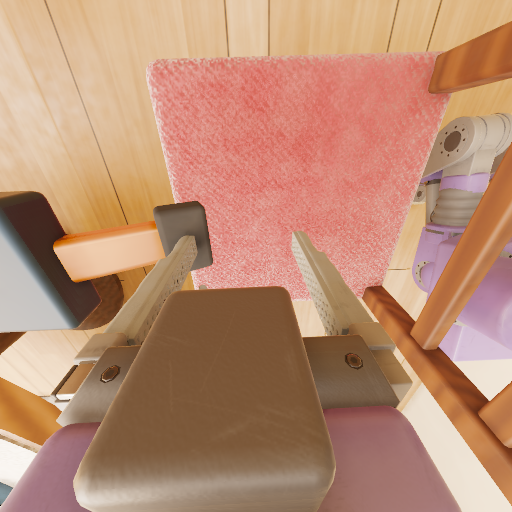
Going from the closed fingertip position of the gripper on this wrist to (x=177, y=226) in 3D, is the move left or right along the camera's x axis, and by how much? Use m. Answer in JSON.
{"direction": "left", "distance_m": 0.053}

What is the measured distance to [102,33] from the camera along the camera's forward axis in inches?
23.95

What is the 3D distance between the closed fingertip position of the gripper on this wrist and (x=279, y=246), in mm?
246

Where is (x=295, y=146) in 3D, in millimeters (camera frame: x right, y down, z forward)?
(64, -176, 318)

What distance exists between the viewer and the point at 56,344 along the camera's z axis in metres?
1.306

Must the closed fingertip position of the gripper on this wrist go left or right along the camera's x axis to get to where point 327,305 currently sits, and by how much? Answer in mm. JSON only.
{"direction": "right", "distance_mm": 43}

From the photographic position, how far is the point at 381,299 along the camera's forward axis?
0.426 metres

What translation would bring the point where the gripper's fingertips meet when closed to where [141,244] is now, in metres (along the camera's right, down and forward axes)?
(-0.082, 0.002, -0.009)

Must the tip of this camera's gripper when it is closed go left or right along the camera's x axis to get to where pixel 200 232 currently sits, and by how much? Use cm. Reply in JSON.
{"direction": "left", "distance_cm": 3.8}

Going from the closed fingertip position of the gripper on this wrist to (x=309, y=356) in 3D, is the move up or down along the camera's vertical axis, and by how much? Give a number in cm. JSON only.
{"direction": "down", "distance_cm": 4.1}

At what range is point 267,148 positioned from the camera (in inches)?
12.52

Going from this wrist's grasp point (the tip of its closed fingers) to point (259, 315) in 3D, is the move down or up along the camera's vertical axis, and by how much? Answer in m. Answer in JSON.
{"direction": "down", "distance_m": 0.024}

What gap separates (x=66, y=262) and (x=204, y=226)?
0.329 ft

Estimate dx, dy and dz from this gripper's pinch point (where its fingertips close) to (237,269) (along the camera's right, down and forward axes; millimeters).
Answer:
(-30, 41, 264)

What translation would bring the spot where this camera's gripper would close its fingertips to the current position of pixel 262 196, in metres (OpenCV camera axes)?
(0.022, -0.095, 0.187)

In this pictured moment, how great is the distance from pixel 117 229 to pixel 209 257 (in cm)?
7.4

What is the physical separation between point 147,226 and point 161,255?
1.06 inches

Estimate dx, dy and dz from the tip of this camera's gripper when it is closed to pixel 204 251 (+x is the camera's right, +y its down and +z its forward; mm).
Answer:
(-37, 8, 11)

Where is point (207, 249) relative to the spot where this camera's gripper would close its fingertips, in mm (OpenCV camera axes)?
(-34, 6, 11)

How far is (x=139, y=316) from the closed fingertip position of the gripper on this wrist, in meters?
0.099
